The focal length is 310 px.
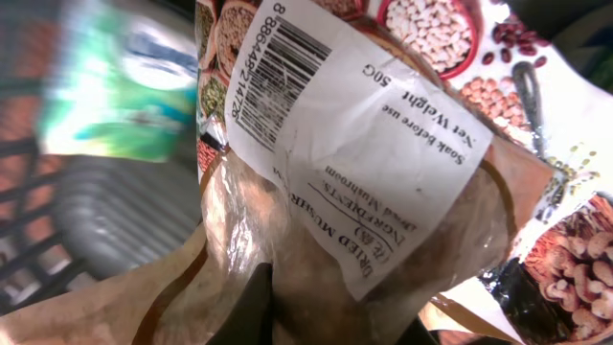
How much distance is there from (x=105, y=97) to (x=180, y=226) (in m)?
0.11

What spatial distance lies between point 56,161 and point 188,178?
0.07 metres

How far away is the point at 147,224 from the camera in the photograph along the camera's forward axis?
0.679 feet

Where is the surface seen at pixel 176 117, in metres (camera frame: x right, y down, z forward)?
(-0.056, -0.024, 0.132)

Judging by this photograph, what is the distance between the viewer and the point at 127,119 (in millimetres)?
123

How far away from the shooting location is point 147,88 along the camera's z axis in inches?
4.55

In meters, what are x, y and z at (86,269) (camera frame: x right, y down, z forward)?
(-0.159, 0.069, 0.222)

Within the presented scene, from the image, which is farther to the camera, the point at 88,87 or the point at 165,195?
the point at 165,195

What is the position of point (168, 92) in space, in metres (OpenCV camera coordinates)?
(-0.054, -0.031, 0.120)

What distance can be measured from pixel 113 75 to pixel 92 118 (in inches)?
0.87

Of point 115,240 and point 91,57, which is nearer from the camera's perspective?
point 91,57

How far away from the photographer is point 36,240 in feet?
0.64

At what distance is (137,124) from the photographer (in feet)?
0.41

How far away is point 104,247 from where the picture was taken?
225 mm

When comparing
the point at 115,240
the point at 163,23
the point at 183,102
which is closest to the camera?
the point at 163,23

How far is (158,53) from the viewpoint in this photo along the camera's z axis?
0.352 ft

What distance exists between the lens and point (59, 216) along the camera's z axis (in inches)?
7.99

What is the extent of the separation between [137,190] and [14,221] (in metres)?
0.07

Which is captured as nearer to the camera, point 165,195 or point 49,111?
point 49,111

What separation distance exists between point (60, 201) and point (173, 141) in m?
0.11

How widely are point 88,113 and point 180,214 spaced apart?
0.09m

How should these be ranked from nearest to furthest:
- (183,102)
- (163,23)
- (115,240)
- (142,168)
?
(163,23), (183,102), (142,168), (115,240)

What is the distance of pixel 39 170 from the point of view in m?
0.16
